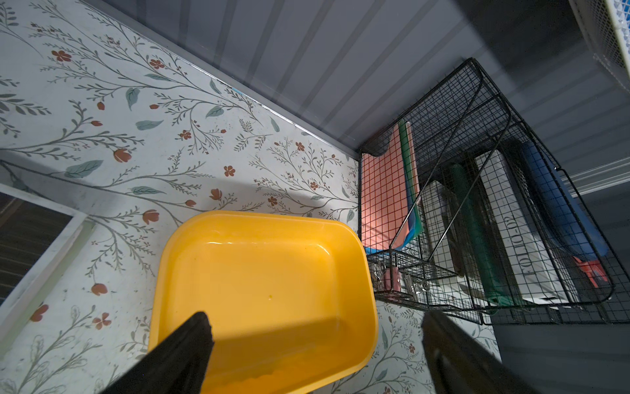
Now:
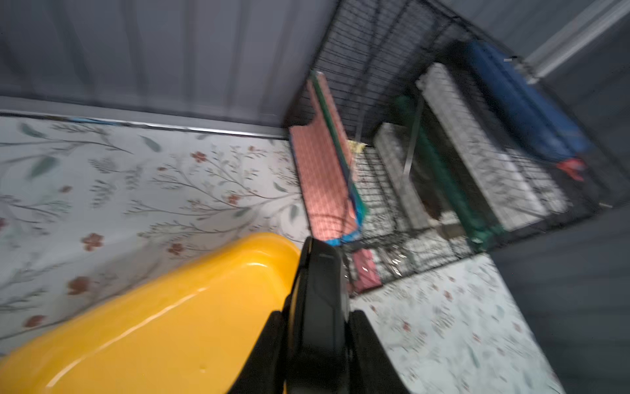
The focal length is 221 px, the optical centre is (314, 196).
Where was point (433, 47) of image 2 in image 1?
[496, 137]
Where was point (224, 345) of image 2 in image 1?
[287, 282]
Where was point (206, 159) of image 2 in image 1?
[304, 150]
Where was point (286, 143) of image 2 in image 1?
[357, 163]
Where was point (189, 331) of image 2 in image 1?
[269, 259]
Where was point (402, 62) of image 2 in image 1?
[468, 139]
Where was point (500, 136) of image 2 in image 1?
[536, 221]
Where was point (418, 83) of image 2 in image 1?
[478, 160]
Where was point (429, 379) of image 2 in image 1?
out of view
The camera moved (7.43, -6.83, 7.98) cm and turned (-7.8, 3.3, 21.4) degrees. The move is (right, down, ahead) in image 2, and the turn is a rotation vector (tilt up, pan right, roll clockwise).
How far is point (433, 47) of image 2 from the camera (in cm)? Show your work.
Same point in image 1: (496, 137)
Lens distortion: small, but non-square pixels can throw off triangulation
Estimated depth ≈ 36.6 cm
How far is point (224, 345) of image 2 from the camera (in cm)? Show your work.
Same point in image 1: (287, 282)
Lens distortion: small, but non-square pixels can throw off triangulation
Estimated depth ≈ 23.0 cm
